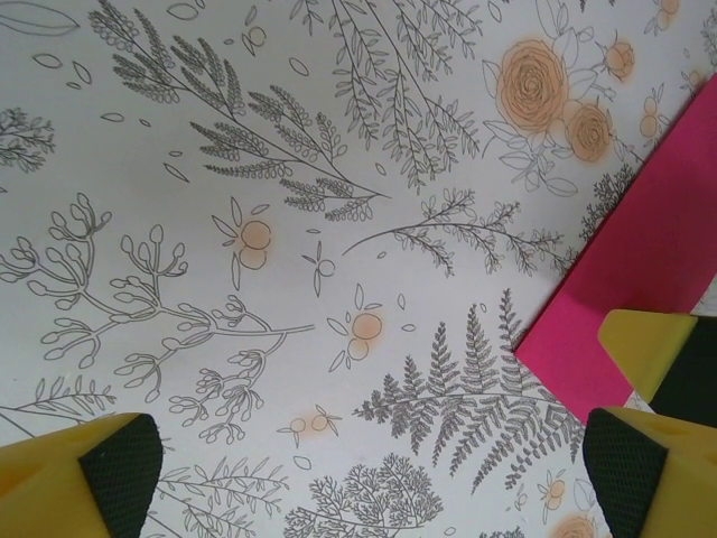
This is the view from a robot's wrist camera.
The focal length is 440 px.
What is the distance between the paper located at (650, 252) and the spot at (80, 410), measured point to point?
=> around 27.3 cm
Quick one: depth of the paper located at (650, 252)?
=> around 23.6 cm
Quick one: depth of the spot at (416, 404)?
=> around 19.4 cm
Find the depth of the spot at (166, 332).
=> around 15.0 cm
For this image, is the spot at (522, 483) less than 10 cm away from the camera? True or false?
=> false
